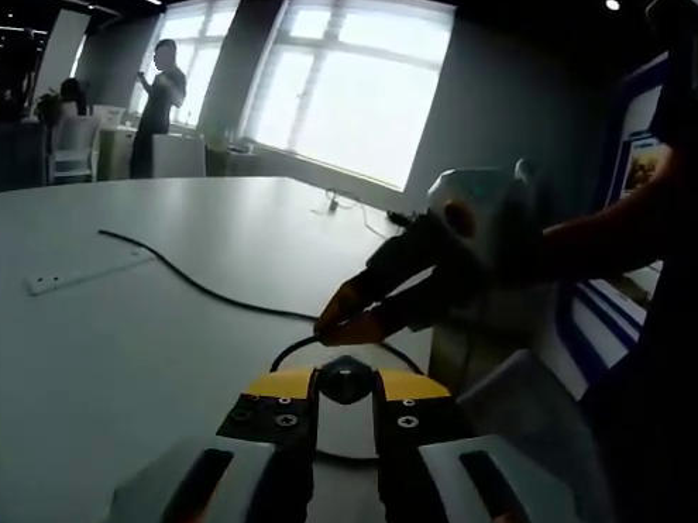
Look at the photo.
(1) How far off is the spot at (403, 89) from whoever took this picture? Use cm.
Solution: around 215.2 cm
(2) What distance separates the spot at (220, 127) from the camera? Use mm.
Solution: around 2760 mm
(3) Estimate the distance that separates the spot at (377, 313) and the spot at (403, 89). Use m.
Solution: around 2.460 m
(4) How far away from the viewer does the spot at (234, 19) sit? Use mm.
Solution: around 2386 mm
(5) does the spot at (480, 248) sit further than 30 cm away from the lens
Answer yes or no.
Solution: no
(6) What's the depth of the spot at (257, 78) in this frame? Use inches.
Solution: around 99.3 in
